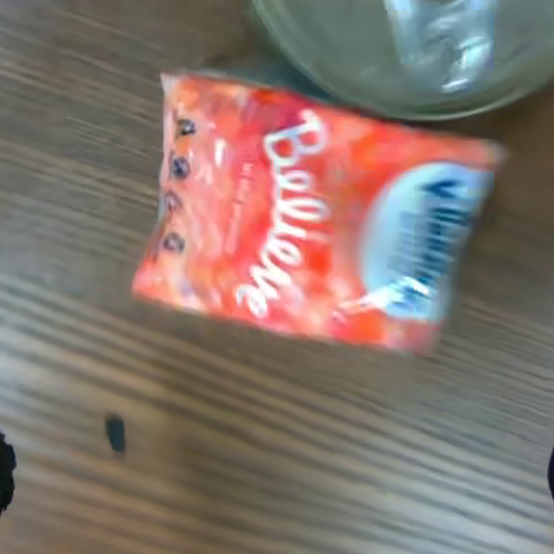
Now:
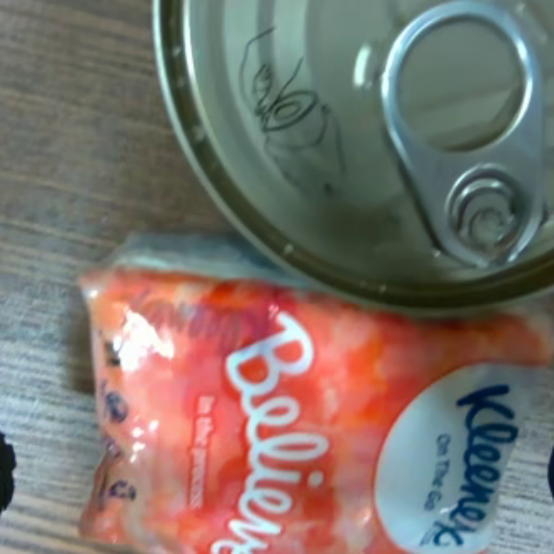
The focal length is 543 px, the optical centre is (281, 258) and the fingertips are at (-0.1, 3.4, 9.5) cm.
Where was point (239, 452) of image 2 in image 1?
[266, 209]
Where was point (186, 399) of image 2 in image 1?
[233, 164]
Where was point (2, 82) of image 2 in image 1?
out of view
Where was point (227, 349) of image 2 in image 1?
[266, 131]
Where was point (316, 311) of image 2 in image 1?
[330, 111]
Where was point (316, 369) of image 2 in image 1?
[327, 151]
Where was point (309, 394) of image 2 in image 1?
[320, 169]
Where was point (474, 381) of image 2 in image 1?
[436, 174]
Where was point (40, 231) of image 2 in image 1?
[105, 69]
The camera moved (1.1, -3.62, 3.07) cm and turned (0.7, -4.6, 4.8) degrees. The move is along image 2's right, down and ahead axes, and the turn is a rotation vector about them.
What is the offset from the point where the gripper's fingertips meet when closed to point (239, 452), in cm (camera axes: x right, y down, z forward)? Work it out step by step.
In image 1: (266, 209)
Lens distortion: small
Corrected for the turn = (266, 209) rotated by (-0.7, 4.6, -4.8) degrees = (306, 215)
Disparity in y = 215 - 452 = -237 px
Pixels from centre = 215 - 258 = -43 px
Depth = (focal length * move down - pixels from centre * move ahead) / disparity = (543 * (-3.62) - (-43) * 3.07) / (-237) = (-1965.66 - (-132.01)) / (-237) = -1833.65 / (-237) = 7.7 cm
Right of the camera = (x - centre x) * depth / focal length = (239 - 281) * 7.7 / 543 = -0.6 cm
Down from the camera = (y - centre y) * depth / focal length = (452 - 258) * 7.7 / 543 = 2.8 cm
Offset = (right, down, depth) - fingertips = (-0.6, 2.8, 7.7) - (-0.1, 3.4, 9.5) = (-0.5, -0.6, -1.8) cm
Would closing now pinch that exact spot? maybe
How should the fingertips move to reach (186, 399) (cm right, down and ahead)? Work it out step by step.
In image 1: (233, 164)
Lens distortion: small
Corrected for the turn = (233, 164) rotated by (-0.7, 4.6, -4.8) degrees = (269, 174)
Disparity in y = 174 - 399 = -225 px
Pixels from centre = 174 - 258 = -84 px
Depth = (focal length * move down - pixels from centre * move ahead) / disparity = (543 * (-3.62) - (-84) * 3.07) / (-225) = (-1965.66 - (-257.88)) / (-225) = -1707.78 / (-225) = 7.6 cm
Right of the camera = (x - centre x) * depth / focal length = (186 - 281) * 7.6 / 543 = -1.3 cm
Down from the camera = (y - centre y) * depth / focal length = (399 - 258) * 7.6 / 543 = 2.0 cm
Offset = (right, down, depth) - fingertips = (-1.3, 2.0, 7.6) - (-0.1, 3.4, 9.5) = (-1.2, -1.4, -1.9) cm
Would closing now pinch that exact spot? no
